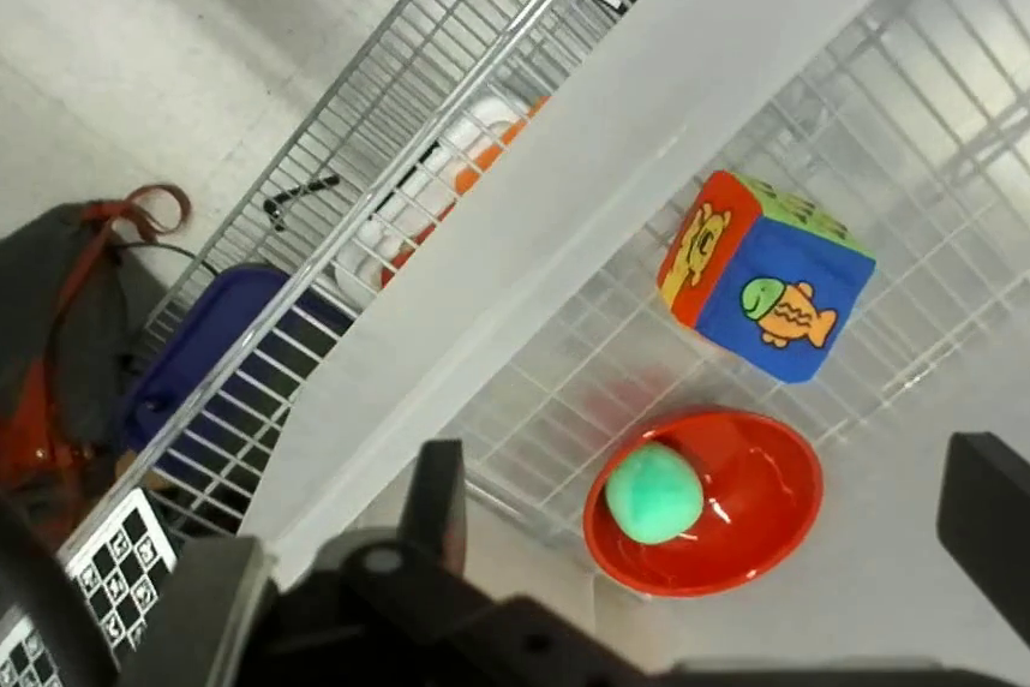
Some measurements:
**Question:** To blur out the red bowl near [760, 496] for privacy, which half of the image can stay sharp, left or right?
**Answer:** left

**Question:** Which side of the cube near [782, 286] do I nudge, left or right, so it ends up closer to the middle of the image?
**Answer:** right

